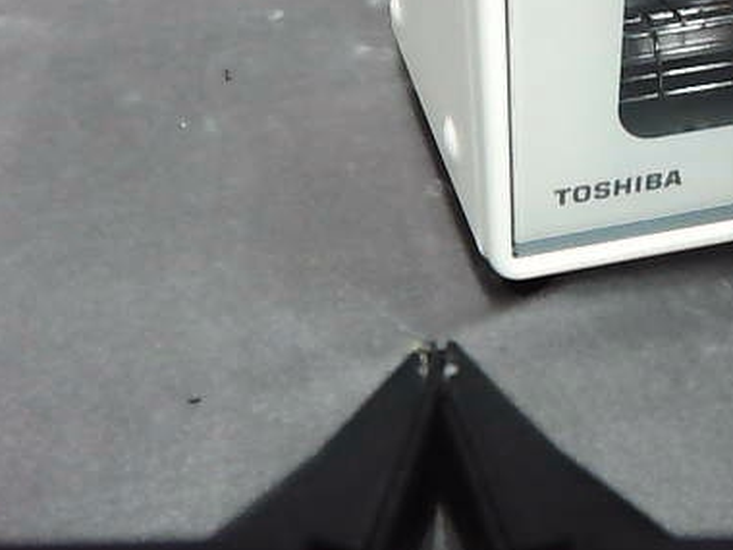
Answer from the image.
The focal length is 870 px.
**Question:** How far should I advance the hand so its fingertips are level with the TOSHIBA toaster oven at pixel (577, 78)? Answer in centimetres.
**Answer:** 13.4 centimetres from the fingertips.

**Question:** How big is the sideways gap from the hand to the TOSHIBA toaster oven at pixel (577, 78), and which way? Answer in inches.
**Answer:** 1.5 inches to the right, approximately.

